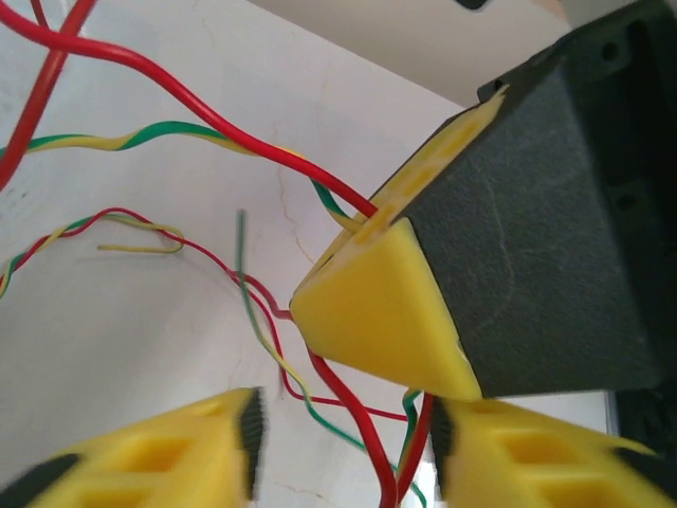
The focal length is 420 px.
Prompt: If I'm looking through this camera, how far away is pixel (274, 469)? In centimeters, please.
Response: ~22.8 centimeters.

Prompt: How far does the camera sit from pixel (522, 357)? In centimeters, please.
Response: ~7.0 centimeters.

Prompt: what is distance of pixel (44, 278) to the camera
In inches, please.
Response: ~9.7 inches.

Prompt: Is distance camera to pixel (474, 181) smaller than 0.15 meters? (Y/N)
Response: Y.

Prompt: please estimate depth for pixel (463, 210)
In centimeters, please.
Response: ~6.6 centimeters.

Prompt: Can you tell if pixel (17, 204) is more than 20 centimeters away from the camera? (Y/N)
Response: Y.

